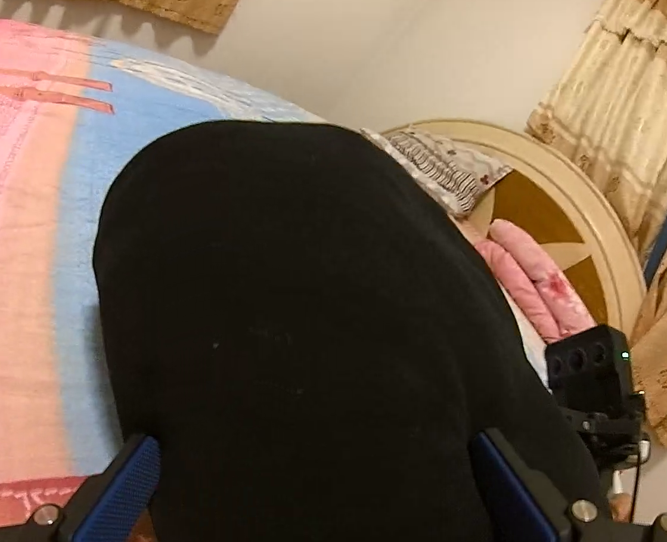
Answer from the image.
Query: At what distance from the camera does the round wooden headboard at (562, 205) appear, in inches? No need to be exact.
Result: The depth is 47 in.
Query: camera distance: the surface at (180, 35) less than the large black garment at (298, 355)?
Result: No.
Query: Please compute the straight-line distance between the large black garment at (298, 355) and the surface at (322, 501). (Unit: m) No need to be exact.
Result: ~0.04 m
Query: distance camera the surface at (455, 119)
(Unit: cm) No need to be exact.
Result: Around 155 cm.
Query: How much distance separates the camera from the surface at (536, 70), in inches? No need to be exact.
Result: About 53 in from the camera.
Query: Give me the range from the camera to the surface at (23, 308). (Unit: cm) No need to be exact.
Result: Roughly 14 cm from the viewpoint.
